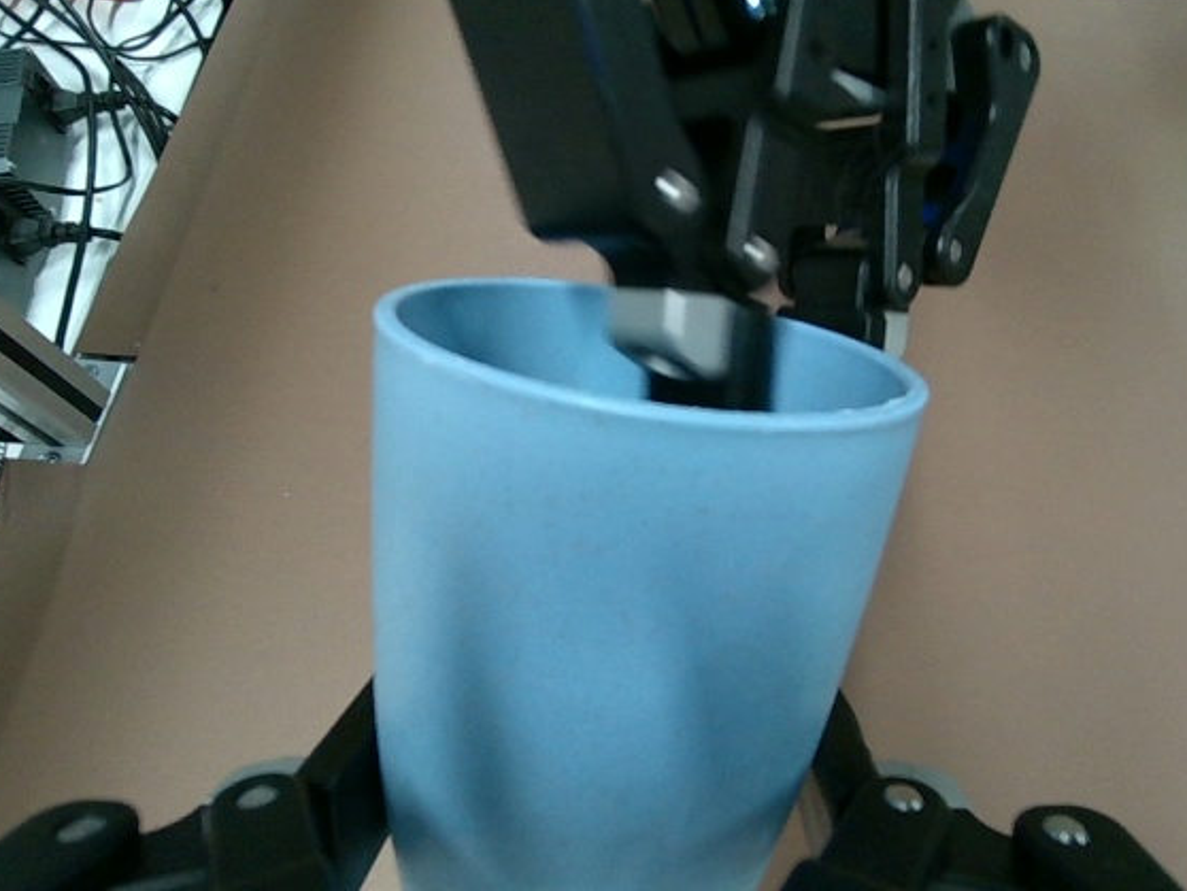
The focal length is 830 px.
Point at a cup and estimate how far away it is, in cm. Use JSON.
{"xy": [620, 581], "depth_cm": 9.7}
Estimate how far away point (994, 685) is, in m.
0.425
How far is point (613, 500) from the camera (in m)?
0.093
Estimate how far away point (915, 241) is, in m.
0.183
